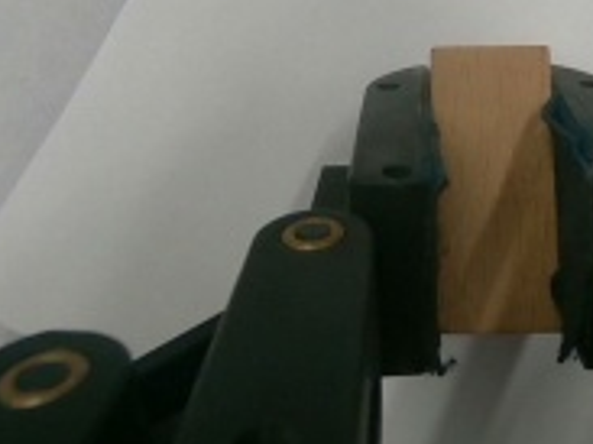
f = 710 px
Q: I wonder if the point at [481, 50] is further away from the camera than the point at [102, 293]. Answer yes or no.
A: no
Q: I wonder if the point at [481, 234] is further away from the camera than the point at [82, 1]. Answer yes or no.
A: no
Q: I wonder if the point at [461, 134] is further away from the camera than the point at [14, 11]. Answer yes or no.
A: no
Q: What distance separates the point at [8, 225] from the camera (centimetres)?
A: about 11.9 centimeters
Q: What's the straight distance from the point at [82, 1] over to the point at [481, 234] (centimetres)?
A: about 7.5 centimeters
